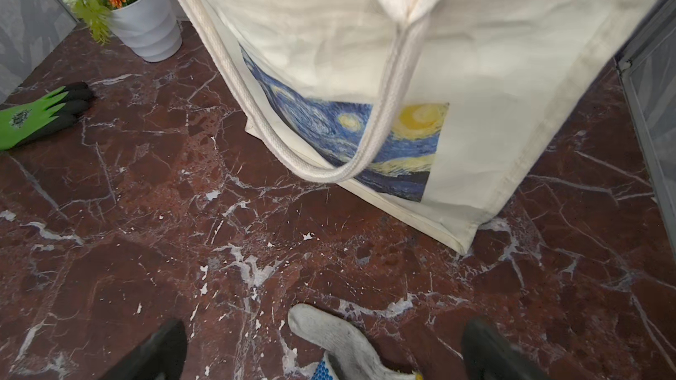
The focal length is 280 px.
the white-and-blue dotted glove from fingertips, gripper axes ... right 3.3 cm; down 21.1 cm; forward 11.1 cm
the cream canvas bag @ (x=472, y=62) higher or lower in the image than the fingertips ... higher
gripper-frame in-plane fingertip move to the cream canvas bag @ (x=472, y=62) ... right 8.3 cm; up 6.8 cm
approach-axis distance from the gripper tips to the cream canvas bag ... 10.4 cm
